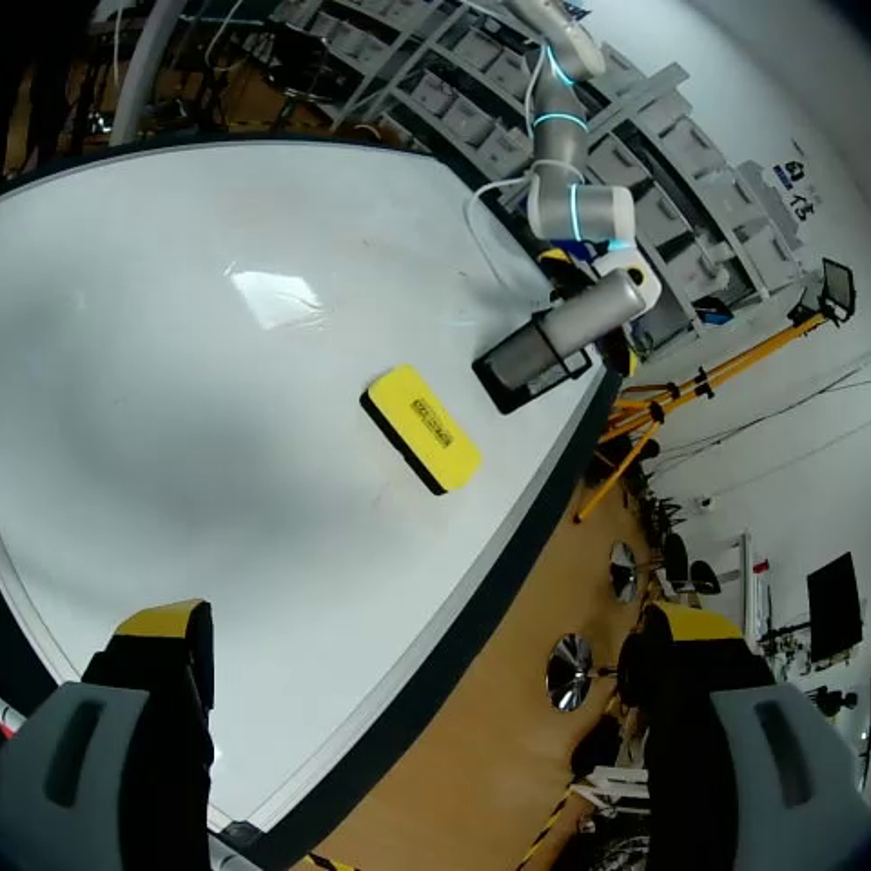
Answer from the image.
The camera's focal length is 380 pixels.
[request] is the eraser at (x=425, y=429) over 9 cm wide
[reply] No.
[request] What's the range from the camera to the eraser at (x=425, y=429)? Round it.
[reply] Around 31 cm.
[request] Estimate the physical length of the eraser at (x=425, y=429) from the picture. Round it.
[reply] Around 11 cm.
